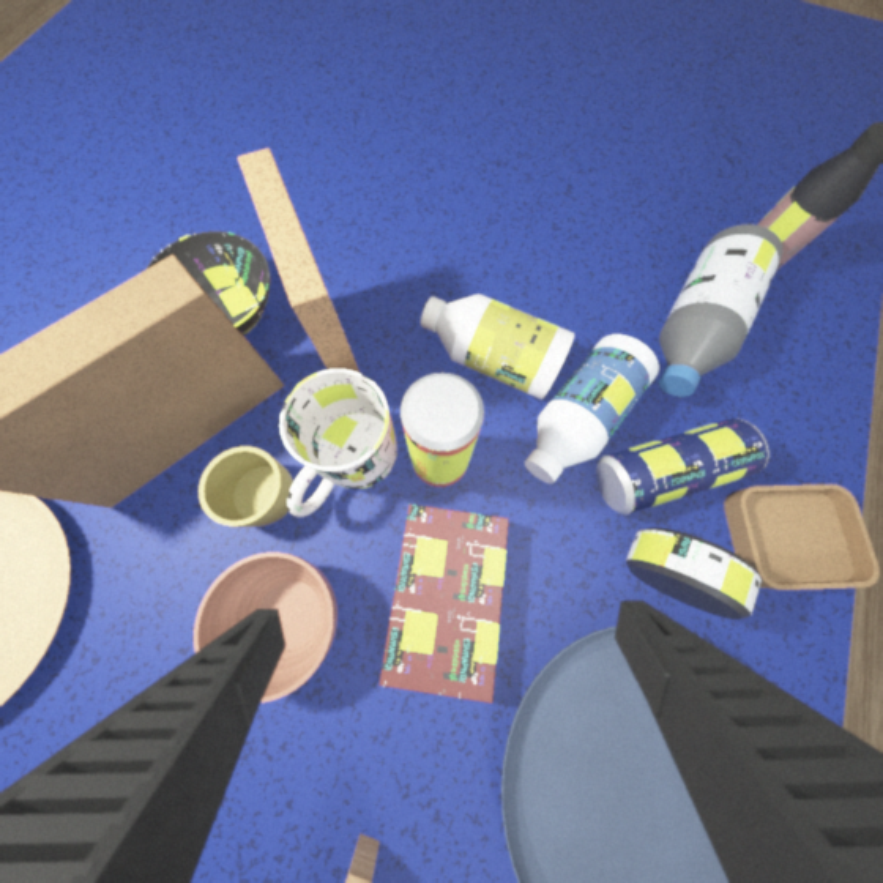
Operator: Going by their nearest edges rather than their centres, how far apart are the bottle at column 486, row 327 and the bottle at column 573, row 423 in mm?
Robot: 8 mm.
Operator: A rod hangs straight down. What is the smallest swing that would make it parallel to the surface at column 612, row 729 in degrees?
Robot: 90°.
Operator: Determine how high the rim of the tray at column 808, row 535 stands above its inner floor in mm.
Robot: 17 mm.
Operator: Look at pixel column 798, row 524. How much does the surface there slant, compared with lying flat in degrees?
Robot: 0°.
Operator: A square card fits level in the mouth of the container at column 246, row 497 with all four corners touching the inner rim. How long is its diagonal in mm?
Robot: 57 mm.
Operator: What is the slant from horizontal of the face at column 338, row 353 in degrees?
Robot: 90°.
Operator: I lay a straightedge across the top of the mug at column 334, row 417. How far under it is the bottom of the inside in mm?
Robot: 85 mm.
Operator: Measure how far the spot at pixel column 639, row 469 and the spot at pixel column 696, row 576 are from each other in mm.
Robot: 88 mm.
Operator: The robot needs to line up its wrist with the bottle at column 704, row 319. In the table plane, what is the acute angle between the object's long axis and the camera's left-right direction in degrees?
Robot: 58°.
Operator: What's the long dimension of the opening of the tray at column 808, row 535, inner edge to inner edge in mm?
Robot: 97 mm.
